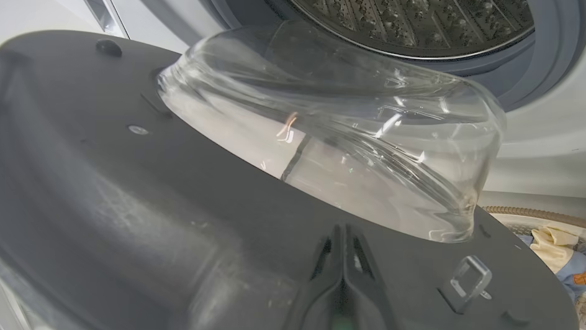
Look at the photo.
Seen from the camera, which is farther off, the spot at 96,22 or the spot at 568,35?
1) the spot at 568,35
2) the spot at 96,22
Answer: 2
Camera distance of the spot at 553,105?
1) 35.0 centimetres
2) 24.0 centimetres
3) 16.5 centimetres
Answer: 2
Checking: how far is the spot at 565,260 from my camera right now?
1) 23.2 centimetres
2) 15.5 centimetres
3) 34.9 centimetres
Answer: 3
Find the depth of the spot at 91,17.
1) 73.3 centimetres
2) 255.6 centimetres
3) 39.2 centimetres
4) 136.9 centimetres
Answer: 3
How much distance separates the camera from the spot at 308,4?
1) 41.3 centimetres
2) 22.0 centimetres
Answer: 1
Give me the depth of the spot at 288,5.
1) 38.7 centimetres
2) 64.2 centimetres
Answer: 1
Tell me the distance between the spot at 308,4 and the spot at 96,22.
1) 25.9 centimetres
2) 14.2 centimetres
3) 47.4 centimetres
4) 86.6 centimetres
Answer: 1
